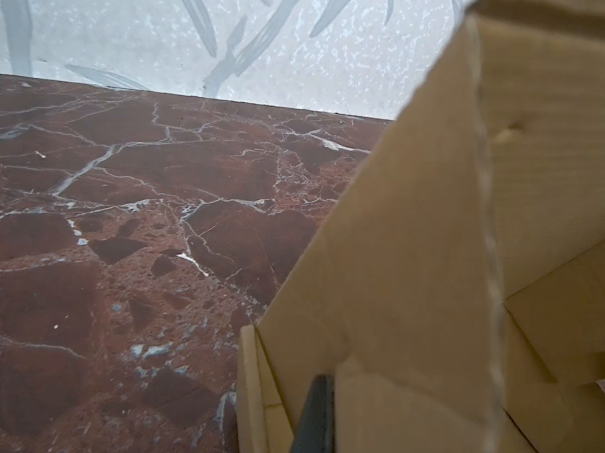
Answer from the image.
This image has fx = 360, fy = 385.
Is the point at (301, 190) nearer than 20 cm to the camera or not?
No
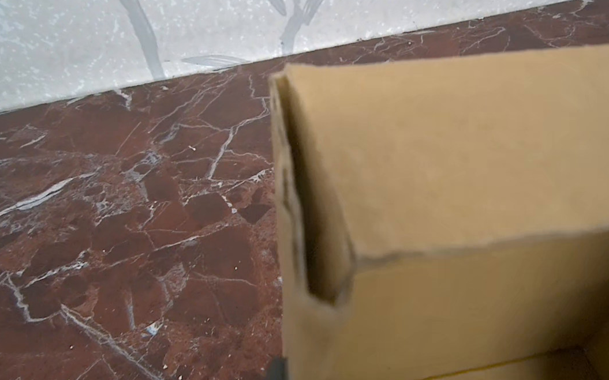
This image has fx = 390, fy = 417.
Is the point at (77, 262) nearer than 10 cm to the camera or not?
No
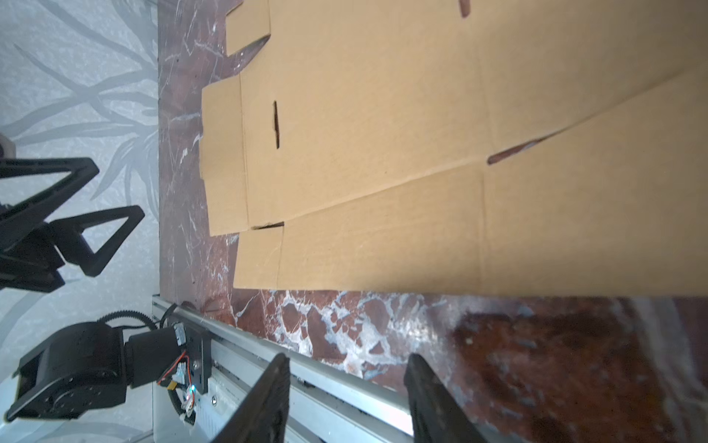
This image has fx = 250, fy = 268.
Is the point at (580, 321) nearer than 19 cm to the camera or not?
Yes
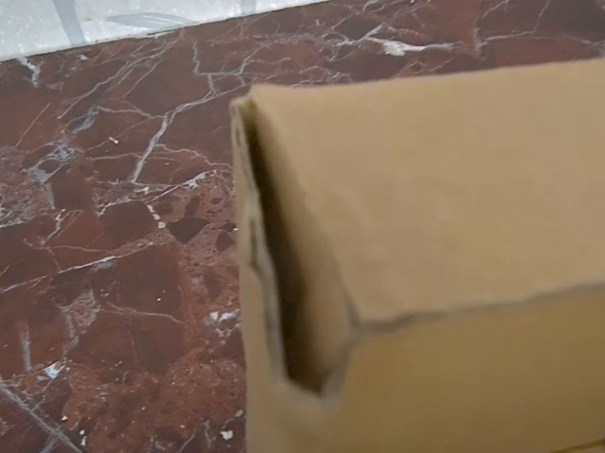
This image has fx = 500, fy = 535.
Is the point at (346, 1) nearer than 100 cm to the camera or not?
Yes
